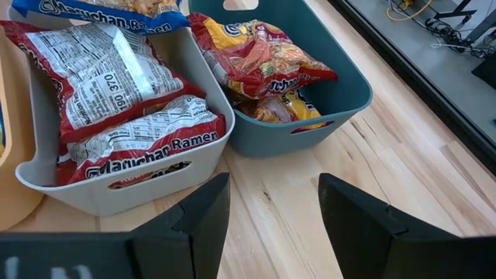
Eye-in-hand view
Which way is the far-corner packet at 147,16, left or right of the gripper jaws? left
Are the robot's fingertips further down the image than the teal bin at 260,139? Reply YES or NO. YES
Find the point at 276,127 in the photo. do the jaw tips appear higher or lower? lower
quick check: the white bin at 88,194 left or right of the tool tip left
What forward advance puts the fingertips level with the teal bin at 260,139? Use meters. around 0.118 m
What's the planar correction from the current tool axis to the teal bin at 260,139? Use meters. left 0.003 m, then down 0.022 m
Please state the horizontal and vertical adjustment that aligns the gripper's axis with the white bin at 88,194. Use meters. left 0.121 m, then down 0.037 m
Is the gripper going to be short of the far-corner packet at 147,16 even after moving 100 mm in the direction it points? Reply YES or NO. YES
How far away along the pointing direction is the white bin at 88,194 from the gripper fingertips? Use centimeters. around 5.1 cm
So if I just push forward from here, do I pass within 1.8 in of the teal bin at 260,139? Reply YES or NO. YES
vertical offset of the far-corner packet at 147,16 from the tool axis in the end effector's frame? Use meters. up 0.083 m
